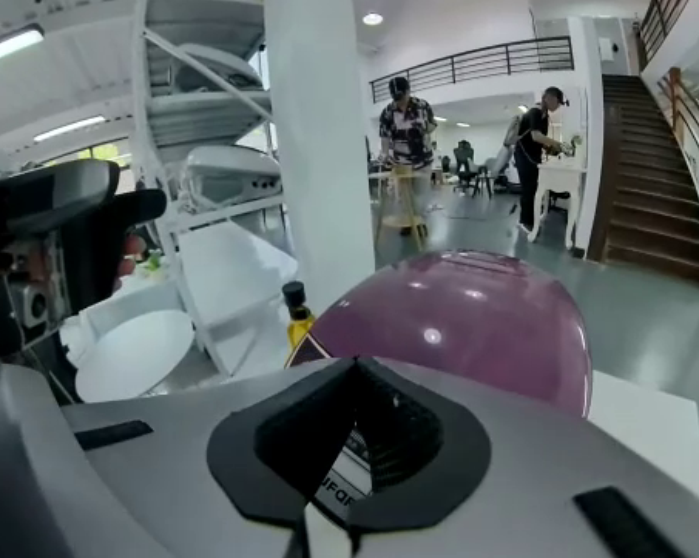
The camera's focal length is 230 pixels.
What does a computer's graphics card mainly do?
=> It processes and produces the images shown on the screen.
Tell me which of the surface at x=499, y=252 and the surface at x=460, y=238 is more distant from the lens.
=> The surface at x=460, y=238.
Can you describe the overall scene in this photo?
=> The camera looks over a gripper with black jaws into a bright indoor space with pale walls and a grey-green floor. A shiny, rounded purple object sits just ahead, with white metal shelving on the left. In the background, two people in dark caps stand near a staircase and a railed upper level.
Seen from the camera, which is farther off, the purple lid seen at x=469, y=316 or the surface at x=250, y=125?
=> The surface at x=250, y=125.
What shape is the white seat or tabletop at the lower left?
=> Rounded, like a flat disc.
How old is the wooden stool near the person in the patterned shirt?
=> The photo can't show its age.
how far apart the purple lid seen at x=469, y=316 and the surface at x=556, y=231
=> 3.0 metres.
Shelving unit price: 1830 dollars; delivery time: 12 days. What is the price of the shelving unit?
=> The shelving unit costs 1830 dollars.
